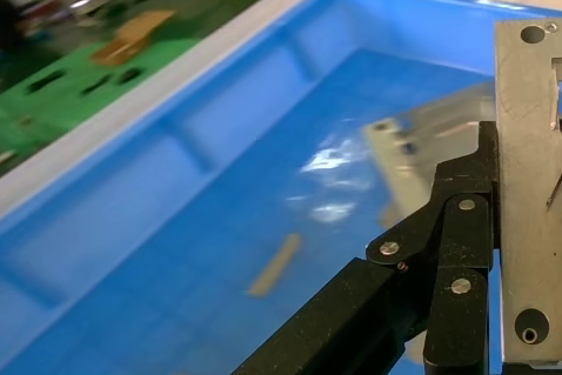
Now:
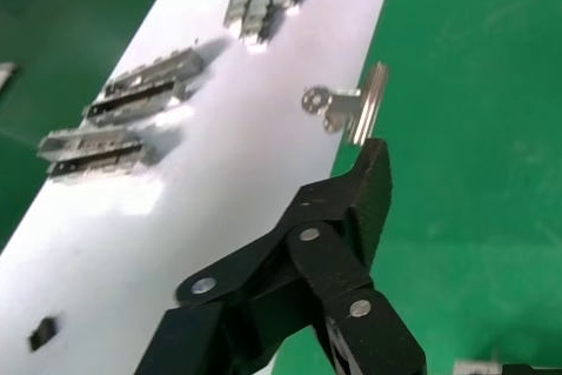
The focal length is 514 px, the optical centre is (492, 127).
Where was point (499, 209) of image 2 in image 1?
out of view
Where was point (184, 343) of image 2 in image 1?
on the gripper
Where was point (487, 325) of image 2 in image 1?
out of view
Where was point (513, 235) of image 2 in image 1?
out of view
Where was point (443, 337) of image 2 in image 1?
out of view
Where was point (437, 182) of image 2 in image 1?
out of view
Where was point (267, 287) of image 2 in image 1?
on the gripper
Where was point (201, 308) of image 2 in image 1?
on the gripper
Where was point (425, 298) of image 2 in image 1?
out of view
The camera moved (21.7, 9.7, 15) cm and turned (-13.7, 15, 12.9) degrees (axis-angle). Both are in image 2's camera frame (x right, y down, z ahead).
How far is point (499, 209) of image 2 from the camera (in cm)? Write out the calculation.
Same point in image 1: out of view, so can't triangulate
Depth by eye ≈ 32.7 cm
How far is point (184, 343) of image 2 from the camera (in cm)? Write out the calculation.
Same point in image 1: it moves with the camera, so can't triangulate
Depth by eye ≈ 8.4 cm
